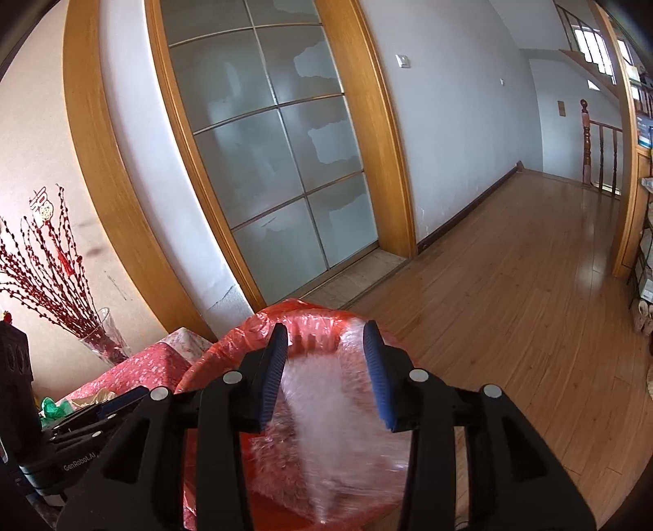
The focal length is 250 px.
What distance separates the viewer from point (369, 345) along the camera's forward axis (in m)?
0.10

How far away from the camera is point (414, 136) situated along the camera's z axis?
1.27 meters

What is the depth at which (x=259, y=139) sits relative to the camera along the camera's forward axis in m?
1.12

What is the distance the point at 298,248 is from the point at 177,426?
140.4 centimetres

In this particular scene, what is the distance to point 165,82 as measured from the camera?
1.805 ft

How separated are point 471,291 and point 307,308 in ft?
3.83

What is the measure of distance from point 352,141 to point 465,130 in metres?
0.99

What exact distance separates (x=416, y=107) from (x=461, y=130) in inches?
22.95

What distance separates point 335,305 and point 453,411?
1.35m

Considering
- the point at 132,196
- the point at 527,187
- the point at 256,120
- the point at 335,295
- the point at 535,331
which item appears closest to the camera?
the point at 132,196

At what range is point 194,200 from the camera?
30.80 inches

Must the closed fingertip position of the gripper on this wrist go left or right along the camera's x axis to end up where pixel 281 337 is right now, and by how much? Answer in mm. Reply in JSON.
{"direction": "left", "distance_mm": 21}

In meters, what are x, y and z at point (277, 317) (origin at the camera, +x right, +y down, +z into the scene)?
(-0.065, 0.069, 0.327)

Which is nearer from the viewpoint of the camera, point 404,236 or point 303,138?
point 303,138

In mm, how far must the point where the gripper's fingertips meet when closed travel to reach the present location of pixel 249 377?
58

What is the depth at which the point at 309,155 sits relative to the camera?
1295mm

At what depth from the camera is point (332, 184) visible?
4.688ft

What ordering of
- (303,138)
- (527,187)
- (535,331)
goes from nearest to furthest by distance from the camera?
(535,331), (303,138), (527,187)

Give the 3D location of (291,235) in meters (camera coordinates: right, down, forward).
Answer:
(-0.192, -0.168, 1.395)

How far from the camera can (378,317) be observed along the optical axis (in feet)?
4.07

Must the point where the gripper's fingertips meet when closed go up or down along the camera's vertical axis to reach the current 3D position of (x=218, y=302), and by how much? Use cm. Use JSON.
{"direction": "down", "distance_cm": 11.0}

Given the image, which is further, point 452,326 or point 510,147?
point 510,147

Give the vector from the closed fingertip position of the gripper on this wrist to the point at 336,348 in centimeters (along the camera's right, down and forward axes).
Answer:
(1.2, 6.6, 17.5)

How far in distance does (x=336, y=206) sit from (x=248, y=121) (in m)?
0.72

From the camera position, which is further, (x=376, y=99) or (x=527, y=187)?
(x=527, y=187)

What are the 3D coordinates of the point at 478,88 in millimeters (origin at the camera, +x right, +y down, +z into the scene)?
(1364, -1590, 1522)

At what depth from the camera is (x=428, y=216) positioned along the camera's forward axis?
5.081 feet
